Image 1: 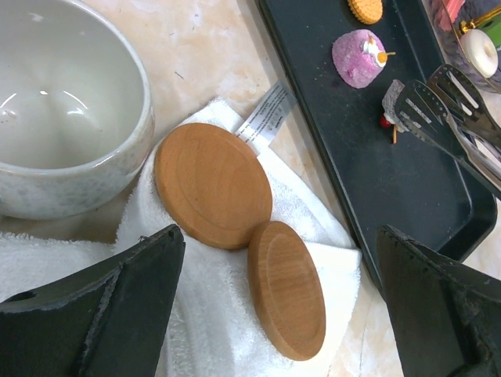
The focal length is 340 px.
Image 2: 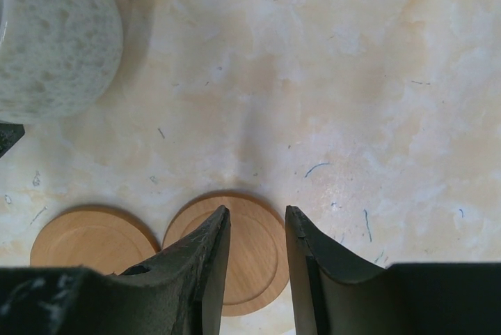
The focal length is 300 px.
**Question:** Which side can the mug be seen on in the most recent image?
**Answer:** Left.

